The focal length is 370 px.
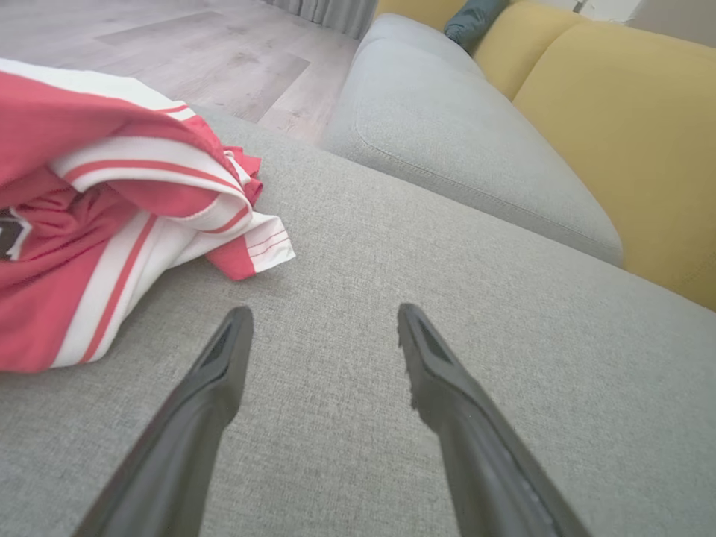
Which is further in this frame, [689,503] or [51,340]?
[689,503]

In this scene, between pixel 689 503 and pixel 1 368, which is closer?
pixel 1 368

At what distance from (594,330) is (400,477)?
0.23 m

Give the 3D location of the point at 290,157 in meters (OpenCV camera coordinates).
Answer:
(-0.066, -0.108, 0.356)

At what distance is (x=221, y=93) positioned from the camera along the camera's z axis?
1.36m

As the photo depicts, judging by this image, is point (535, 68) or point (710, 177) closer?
point (710, 177)

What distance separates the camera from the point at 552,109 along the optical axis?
3.914ft

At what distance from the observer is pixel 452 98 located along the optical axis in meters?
0.87

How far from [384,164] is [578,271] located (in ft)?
1.01

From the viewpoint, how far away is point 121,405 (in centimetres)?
14.0

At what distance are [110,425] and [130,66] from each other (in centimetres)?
152.9

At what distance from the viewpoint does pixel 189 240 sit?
0.18 meters

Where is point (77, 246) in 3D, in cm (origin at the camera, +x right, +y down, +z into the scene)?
(-11.5, -0.9, 13.9)

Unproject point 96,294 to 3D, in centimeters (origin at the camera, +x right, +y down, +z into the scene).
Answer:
(-10.8, 1.0, 13.9)

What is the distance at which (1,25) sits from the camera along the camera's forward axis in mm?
1124

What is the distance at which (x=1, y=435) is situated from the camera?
0.12 meters

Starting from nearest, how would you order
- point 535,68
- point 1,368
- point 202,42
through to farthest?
1. point 1,368
2. point 535,68
3. point 202,42

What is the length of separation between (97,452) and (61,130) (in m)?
0.12

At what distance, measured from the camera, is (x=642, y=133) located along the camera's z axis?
31.78 inches

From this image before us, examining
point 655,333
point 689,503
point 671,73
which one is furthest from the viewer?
point 671,73

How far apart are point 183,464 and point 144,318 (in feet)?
0.44

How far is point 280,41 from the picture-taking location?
227.2cm

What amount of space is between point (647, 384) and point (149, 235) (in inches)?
13.64
